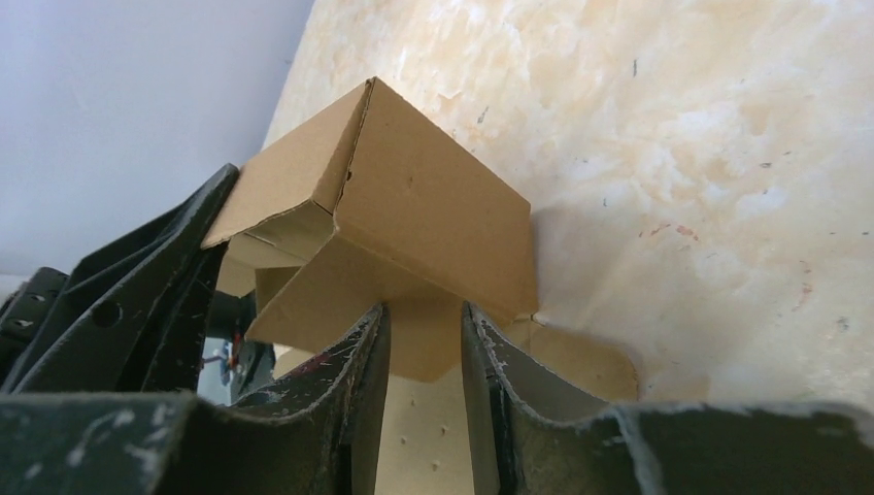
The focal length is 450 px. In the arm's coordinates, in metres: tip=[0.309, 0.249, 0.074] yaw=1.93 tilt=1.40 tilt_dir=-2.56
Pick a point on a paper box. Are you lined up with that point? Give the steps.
Paper box: pixel (368, 217)
Where the gripper would land if lowered vertically: (425, 312)
Gap right in the picture ≈ 0.016 m, after correcting for the viewing angle (in raw pixels, the point is left of the landing spot)
Gap up in the picture ≈ 0.019 m
Picture right, in the arm's axes = (cos(yaw), sin(yaw)) = (cos(1.93), sin(1.93)) = (-0.352, 0.936)
Picture up, in the arm's axes = (-sin(yaw), cos(yaw)) = (-0.936, -0.352)
Move = gap right * picture right + gap up * picture up = 0.016 * (-0.352, 0.936) + 0.019 * (-0.936, -0.352) = (-0.023, 0.008) m
Goal = tip + move = (0.309, 0.249) + (-0.023, 0.008) = (0.286, 0.257) m
Length of the move = sqrt((-0.023)^2 + 0.008^2) = 0.024 m
Lined up (within 0.02 m)? 0.024 >= 0.02, so no
